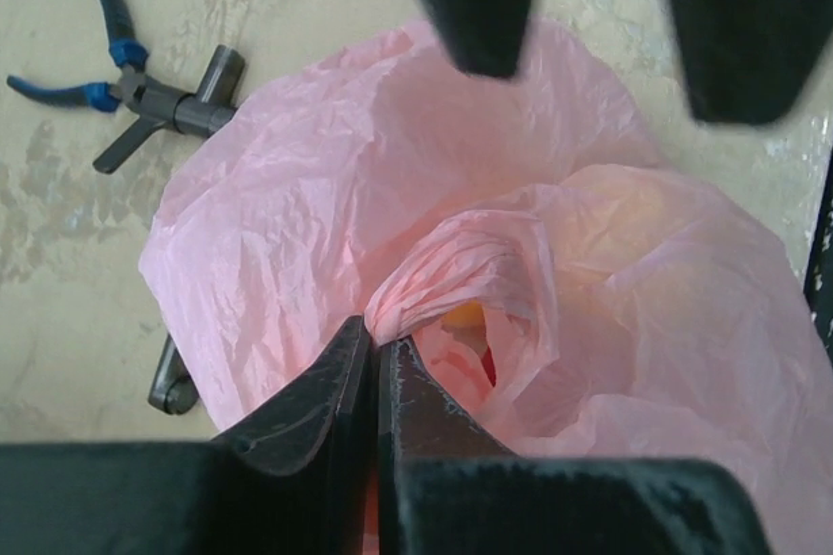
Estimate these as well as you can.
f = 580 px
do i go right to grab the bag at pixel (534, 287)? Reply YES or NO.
YES

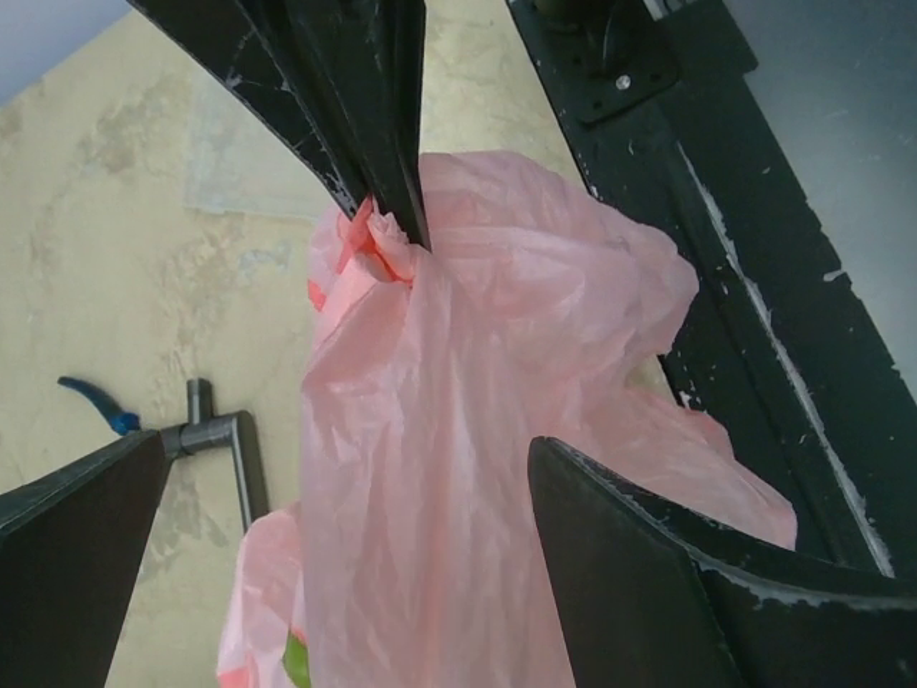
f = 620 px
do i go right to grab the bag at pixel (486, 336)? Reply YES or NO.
YES

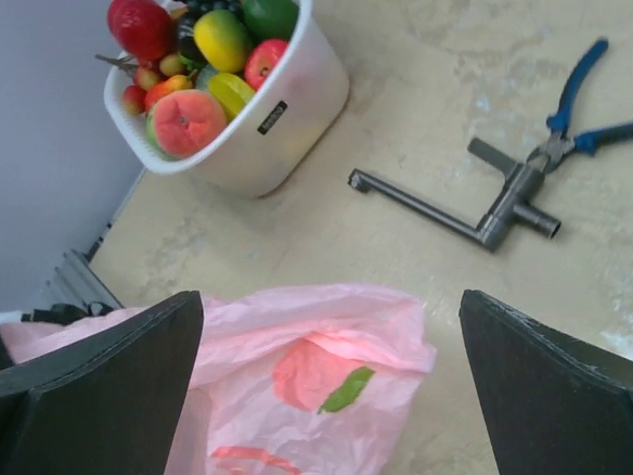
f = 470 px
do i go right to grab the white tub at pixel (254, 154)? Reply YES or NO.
NO

